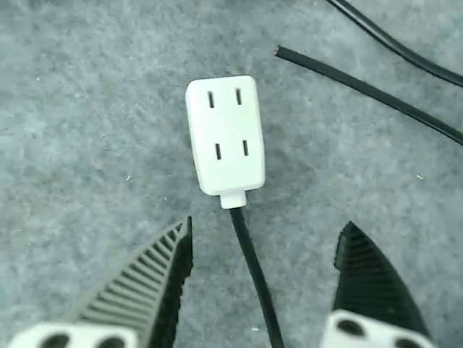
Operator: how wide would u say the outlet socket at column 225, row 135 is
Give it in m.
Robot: 0.031 m
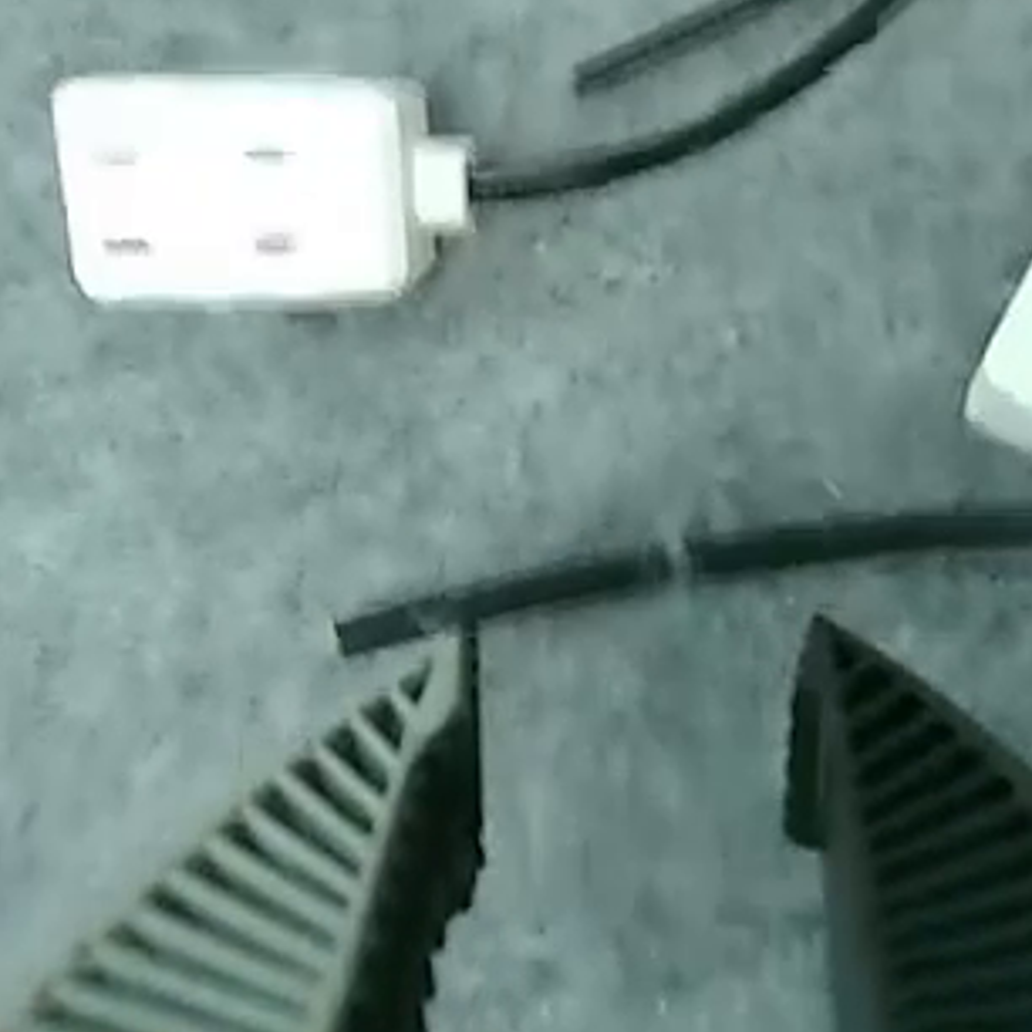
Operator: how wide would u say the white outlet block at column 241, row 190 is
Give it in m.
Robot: 0.032 m
